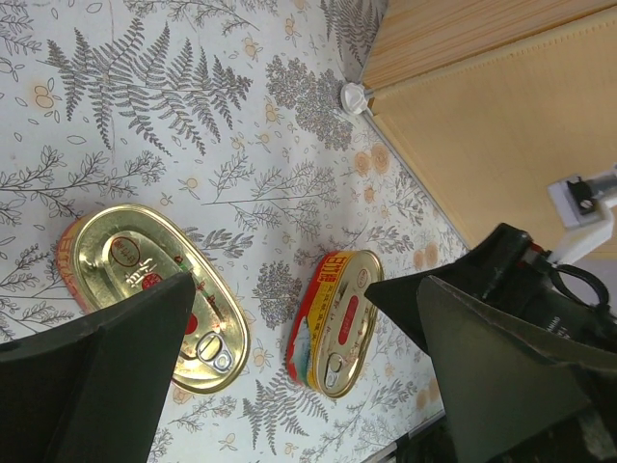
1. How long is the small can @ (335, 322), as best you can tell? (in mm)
134 millimeters
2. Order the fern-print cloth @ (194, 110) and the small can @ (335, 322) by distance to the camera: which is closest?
the fern-print cloth
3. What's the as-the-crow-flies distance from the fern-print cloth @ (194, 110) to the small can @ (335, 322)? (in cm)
22.1 centimeters
